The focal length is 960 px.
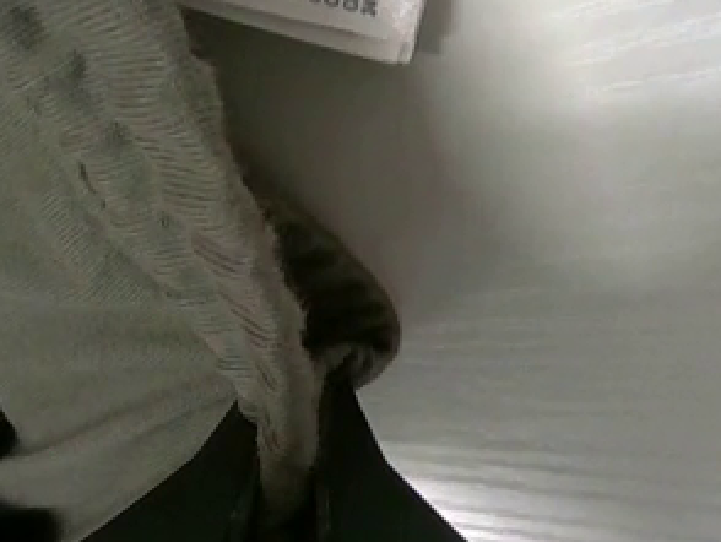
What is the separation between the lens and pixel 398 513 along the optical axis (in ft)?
0.30

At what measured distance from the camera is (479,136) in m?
0.12

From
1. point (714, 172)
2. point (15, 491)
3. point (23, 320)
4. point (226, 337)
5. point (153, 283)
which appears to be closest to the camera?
point (714, 172)

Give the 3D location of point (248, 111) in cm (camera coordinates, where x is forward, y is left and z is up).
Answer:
(13.4, 1.6, 2.2)

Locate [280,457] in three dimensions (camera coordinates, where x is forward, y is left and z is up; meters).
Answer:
(0.125, 0.010, -0.024)

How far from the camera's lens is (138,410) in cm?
16.8

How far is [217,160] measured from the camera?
12.4cm

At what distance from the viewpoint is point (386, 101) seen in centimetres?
12.2

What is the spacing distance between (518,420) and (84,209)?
0.07 m

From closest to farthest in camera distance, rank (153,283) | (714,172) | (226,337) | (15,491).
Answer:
(714,172)
(226,337)
(153,283)
(15,491)

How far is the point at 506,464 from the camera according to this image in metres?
0.15

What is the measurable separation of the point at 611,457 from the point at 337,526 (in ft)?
0.20

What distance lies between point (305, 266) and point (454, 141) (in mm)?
31

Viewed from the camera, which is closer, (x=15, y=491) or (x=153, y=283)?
(x=153, y=283)

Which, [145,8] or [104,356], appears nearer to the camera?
[145,8]

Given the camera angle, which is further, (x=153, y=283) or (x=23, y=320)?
(x=23, y=320)

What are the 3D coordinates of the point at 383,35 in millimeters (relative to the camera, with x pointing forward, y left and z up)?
(115, -3, 28)

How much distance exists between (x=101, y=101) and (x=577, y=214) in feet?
0.21

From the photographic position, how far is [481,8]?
4.26 inches

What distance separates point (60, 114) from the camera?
0.463 ft

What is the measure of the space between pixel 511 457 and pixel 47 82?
0.09 meters

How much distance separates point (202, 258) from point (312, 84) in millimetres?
27

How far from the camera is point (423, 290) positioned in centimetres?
13.7
